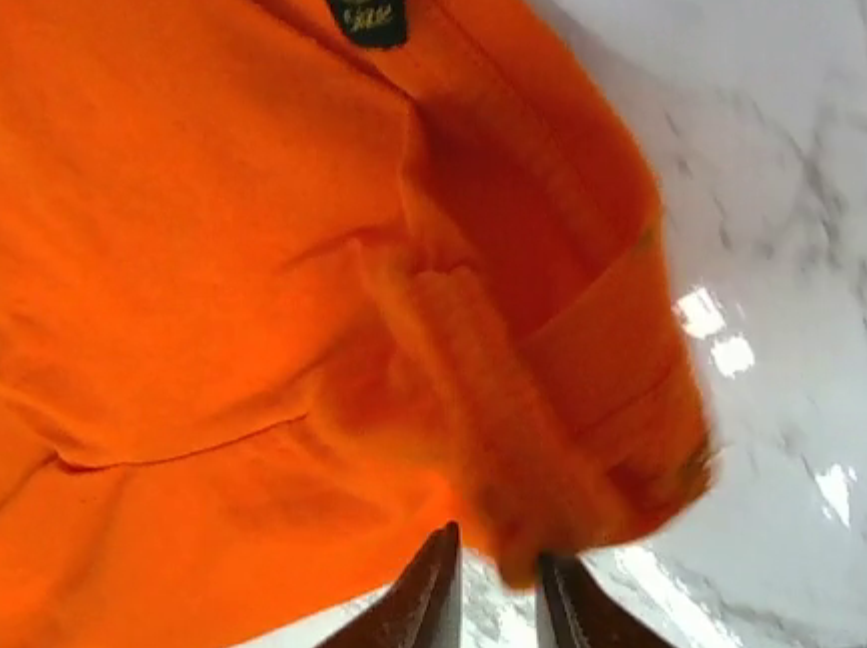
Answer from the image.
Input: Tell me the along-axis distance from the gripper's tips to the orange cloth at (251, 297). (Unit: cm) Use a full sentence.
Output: The approach-axis offset between the TCP and the orange cloth is 7.7 cm.
